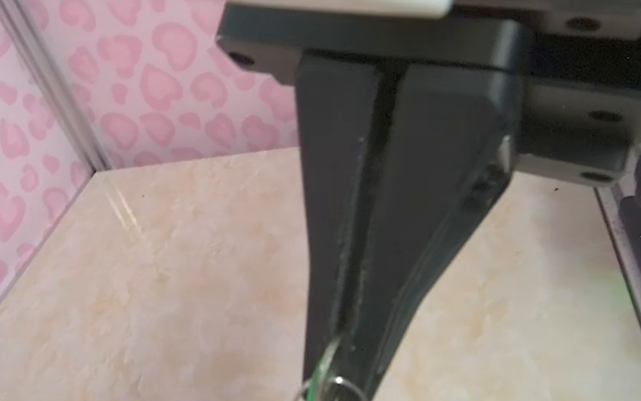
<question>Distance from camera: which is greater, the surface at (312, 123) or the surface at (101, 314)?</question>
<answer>surface at (101, 314)</answer>
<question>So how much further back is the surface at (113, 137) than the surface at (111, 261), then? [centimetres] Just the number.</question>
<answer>21.3</answer>
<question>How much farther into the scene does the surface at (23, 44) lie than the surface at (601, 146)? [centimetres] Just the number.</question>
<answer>59.3</answer>
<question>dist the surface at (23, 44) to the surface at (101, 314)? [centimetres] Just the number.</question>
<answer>43.7</answer>
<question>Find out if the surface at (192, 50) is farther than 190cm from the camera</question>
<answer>no</answer>
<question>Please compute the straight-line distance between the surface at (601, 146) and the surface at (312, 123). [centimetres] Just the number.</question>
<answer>7.3</answer>
